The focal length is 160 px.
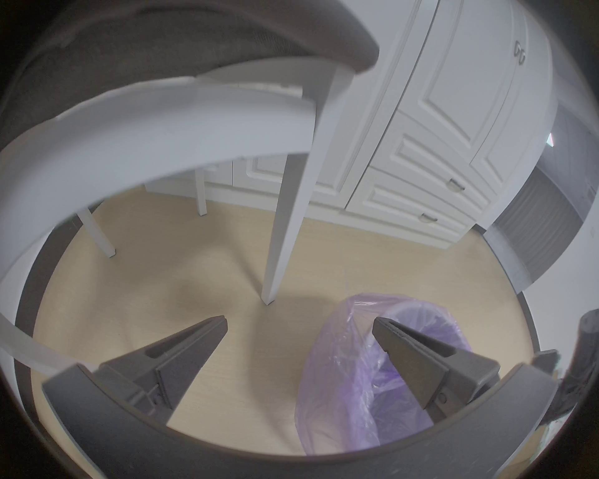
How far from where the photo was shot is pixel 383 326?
0.257ft

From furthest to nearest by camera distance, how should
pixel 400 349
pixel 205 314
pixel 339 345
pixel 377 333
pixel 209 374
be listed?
1. pixel 205 314
2. pixel 209 374
3. pixel 339 345
4. pixel 377 333
5. pixel 400 349

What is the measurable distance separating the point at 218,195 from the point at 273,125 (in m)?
0.54

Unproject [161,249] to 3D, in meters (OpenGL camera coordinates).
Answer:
(-0.396, -0.027, -0.378)

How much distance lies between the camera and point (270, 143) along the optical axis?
90 millimetres

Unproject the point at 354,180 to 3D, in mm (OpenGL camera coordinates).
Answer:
(178, 194, -489)

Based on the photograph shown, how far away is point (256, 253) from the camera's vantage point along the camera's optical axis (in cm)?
46.3

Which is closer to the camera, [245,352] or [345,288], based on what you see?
[245,352]

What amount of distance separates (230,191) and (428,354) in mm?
606

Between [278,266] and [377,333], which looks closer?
[377,333]

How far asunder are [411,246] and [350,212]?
39.7cm

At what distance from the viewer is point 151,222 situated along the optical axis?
1.379 ft

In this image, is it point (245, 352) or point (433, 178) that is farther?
point (433, 178)

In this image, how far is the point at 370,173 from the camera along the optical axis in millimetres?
467

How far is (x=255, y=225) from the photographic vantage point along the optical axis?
53.5 cm

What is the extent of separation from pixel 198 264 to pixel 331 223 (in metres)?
0.49

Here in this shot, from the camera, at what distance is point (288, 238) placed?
20.1cm

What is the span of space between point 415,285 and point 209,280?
70.6 cm

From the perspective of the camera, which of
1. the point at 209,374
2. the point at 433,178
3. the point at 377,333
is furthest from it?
the point at 433,178

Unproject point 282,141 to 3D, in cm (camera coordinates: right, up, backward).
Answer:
(-1.1, 6.4, -9.5)

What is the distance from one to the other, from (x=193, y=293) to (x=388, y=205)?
2.236ft

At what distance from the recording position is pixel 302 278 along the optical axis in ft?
1.47

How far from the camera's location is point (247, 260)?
439mm
